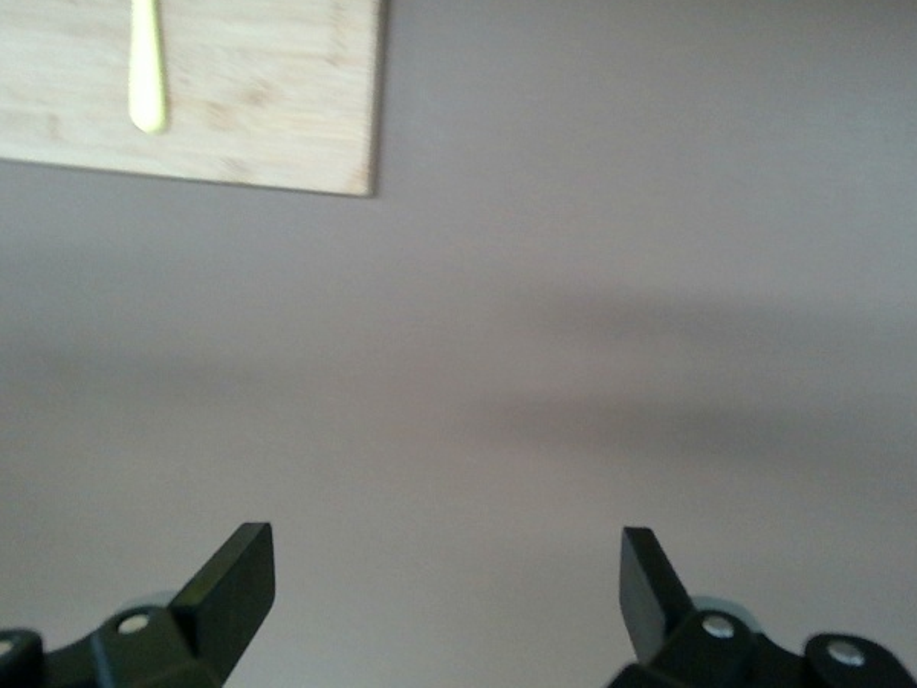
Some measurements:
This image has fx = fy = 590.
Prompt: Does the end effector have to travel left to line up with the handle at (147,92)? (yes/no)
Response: yes

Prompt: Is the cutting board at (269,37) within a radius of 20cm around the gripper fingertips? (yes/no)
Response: no

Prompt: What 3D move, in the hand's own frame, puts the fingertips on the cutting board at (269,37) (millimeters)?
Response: left 145, up 232, forward 284

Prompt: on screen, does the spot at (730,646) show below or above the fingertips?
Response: below

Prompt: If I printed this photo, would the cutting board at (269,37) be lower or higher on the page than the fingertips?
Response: higher

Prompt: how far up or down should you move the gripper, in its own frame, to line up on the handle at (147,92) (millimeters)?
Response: up 196

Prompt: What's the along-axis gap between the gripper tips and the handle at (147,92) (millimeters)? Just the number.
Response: 289

